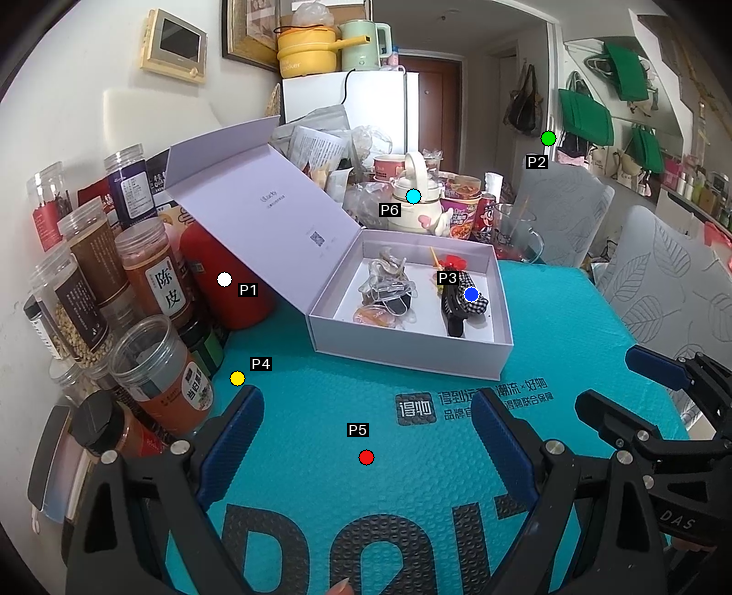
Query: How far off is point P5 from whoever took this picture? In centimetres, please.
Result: About 23 centimetres
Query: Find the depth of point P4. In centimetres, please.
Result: About 31 centimetres
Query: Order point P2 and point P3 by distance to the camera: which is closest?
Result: Point P3
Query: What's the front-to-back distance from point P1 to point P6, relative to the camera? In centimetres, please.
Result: About 10 centimetres
